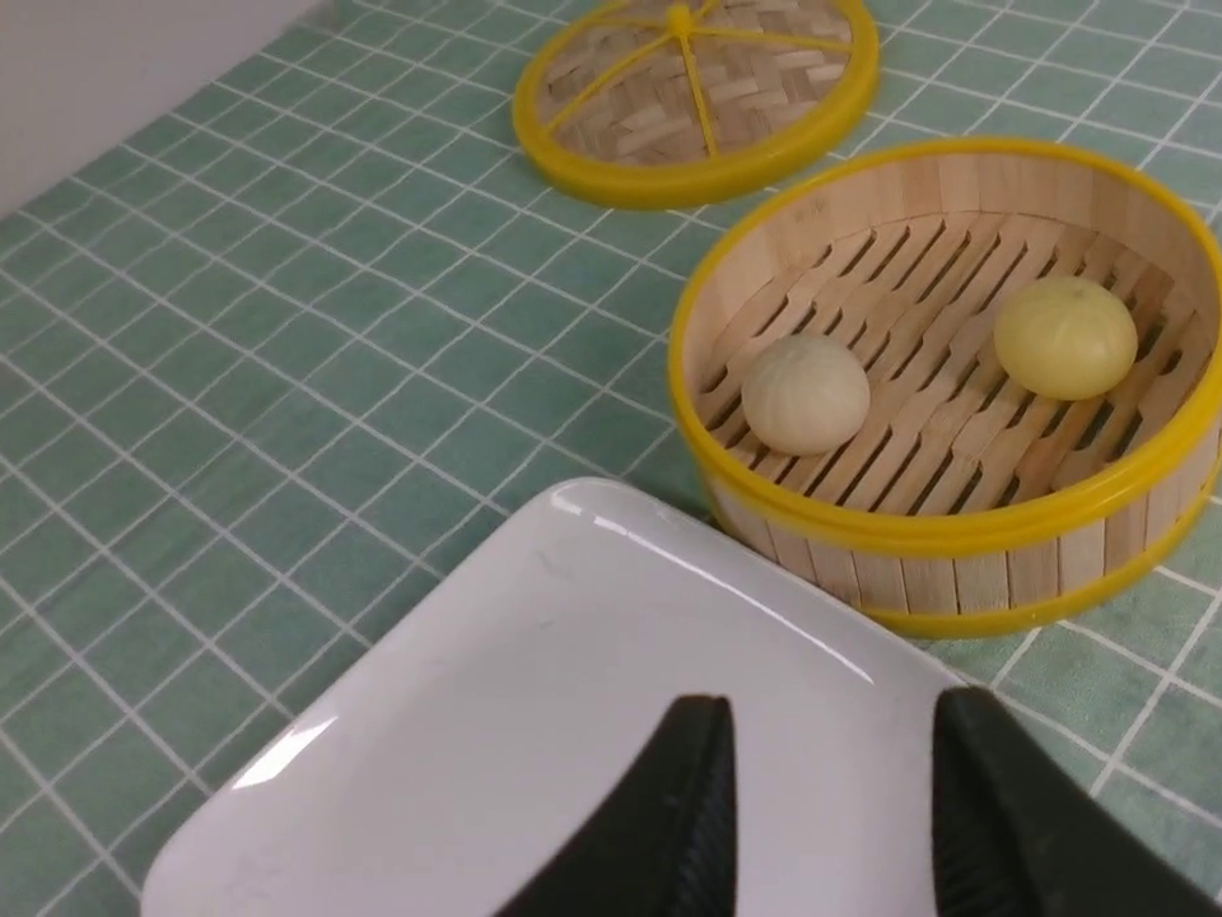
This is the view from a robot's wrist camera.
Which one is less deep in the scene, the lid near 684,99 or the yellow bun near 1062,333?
I'd say the yellow bun.

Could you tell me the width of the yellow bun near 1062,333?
Close to 5.5 cm.

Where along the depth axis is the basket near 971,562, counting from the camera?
About 40.1 cm from the camera.

